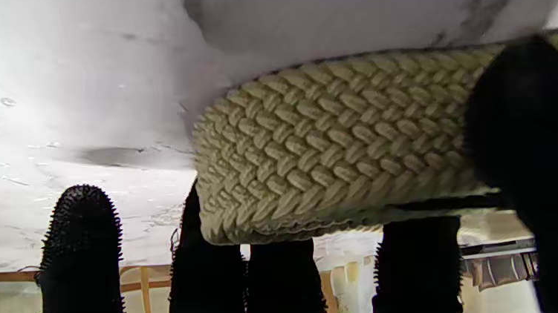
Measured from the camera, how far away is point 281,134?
8.7 centimetres

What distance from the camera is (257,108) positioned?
0.090 metres

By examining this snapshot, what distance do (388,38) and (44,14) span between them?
0.065 m

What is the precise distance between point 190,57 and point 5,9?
32 millimetres

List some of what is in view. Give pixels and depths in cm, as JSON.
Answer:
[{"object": "belt", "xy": [356, 142], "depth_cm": 8.2}]

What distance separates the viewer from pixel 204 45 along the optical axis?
0.267 feet

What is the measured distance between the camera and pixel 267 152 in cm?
8.7

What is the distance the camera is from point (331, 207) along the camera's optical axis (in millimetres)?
84

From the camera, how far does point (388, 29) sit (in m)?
0.082

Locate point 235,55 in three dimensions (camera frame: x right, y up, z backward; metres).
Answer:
(-0.009, 0.021, -0.086)

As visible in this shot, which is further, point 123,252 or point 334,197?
point 123,252

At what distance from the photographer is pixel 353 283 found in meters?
1.232

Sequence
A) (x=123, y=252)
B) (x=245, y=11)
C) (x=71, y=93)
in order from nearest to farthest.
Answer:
(x=245, y=11), (x=71, y=93), (x=123, y=252)

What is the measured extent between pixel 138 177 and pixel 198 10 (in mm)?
103

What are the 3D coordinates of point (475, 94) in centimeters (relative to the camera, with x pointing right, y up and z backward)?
(3.9, 1.2, -8.0)

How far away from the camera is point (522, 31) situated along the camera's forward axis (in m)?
0.088

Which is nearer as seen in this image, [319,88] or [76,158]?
[319,88]
